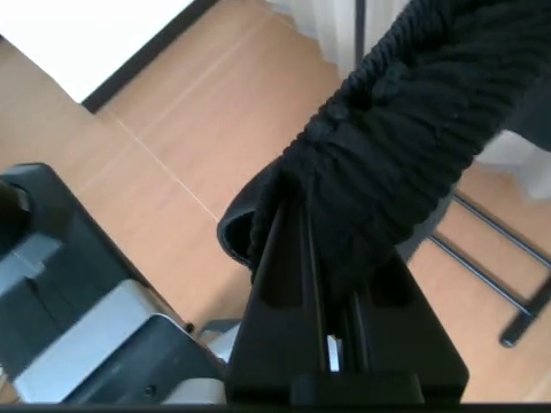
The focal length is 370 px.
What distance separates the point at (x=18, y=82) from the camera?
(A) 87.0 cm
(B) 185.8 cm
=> B
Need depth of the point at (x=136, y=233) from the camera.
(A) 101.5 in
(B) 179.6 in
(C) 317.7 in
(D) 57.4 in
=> D
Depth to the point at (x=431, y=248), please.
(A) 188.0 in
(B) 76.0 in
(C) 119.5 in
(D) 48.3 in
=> D
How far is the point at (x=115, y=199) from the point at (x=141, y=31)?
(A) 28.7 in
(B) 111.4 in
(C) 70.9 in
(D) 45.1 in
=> A
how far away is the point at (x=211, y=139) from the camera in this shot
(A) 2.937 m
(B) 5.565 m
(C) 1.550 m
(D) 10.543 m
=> C
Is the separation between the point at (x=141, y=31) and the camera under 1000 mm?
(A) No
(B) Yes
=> A
